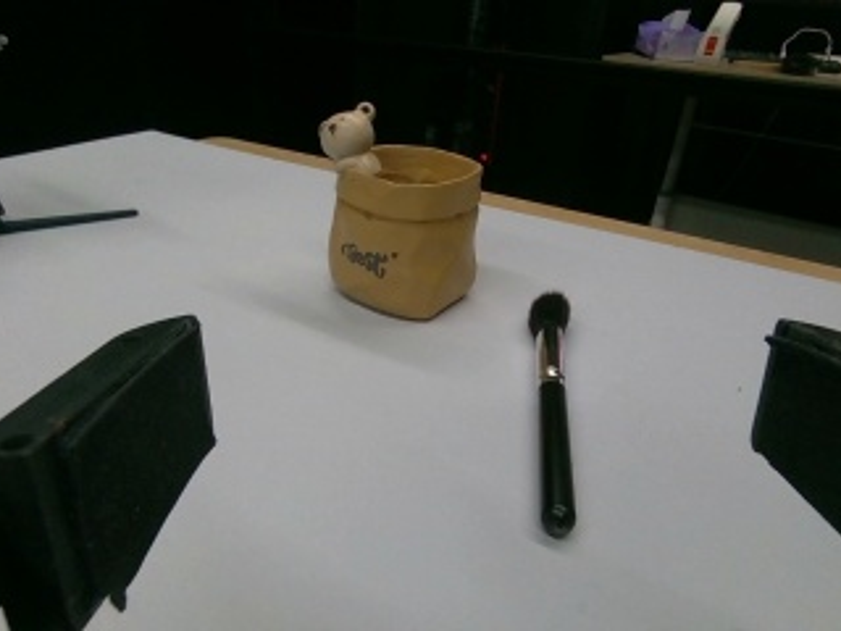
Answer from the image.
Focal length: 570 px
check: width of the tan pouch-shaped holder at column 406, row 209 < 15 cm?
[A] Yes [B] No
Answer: A
